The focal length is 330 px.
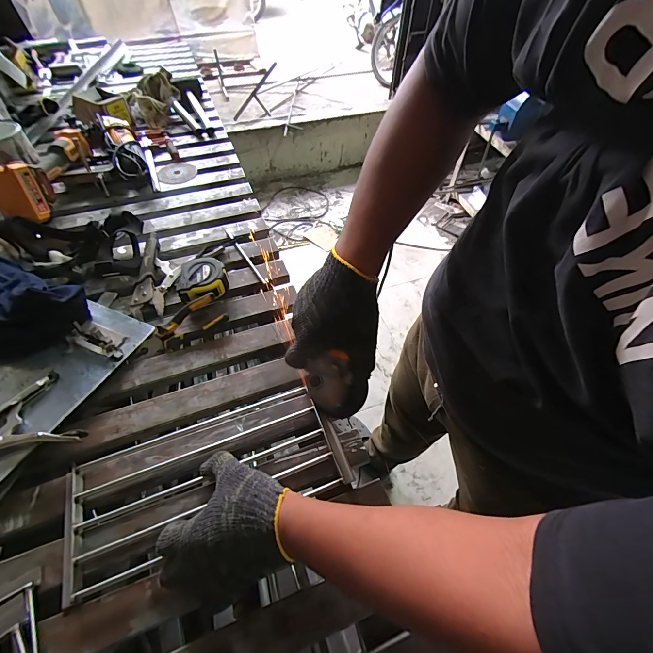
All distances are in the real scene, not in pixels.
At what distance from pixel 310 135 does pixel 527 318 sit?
7.533ft

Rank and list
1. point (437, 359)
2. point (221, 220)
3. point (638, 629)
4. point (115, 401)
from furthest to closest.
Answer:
1. point (221, 220)
2. point (115, 401)
3. point (437, 359)
4. point (638, 629)

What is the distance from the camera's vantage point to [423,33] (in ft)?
6.197

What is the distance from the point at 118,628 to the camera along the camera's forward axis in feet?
1.174

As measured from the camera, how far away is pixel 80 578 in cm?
38.2

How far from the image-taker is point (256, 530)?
0.360m

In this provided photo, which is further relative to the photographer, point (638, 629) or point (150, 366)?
point (150, 366)

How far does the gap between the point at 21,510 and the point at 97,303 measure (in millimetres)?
332

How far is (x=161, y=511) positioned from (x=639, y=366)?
19.71 inches

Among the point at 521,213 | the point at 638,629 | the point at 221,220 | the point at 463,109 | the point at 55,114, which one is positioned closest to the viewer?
the point at 638,629

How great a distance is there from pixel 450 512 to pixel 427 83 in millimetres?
397

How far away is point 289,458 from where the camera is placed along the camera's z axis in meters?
0.471

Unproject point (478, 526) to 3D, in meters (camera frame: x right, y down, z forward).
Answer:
(0.117, 0.155, 0.259)

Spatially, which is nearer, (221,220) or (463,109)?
(463,109)

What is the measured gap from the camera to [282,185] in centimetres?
230.4

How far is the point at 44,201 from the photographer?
0.716 metres

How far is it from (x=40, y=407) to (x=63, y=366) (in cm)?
7.1

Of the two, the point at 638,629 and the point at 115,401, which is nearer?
the point at 638,629

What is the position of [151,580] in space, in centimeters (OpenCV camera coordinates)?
(-20.1, 29.2, 38.4)

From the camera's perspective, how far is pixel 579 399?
0.816 ft

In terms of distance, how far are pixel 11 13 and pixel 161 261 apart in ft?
4.889

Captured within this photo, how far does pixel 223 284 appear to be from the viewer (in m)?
0.617

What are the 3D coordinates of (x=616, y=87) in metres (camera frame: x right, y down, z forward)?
(0.149, -0.123, 0.172)
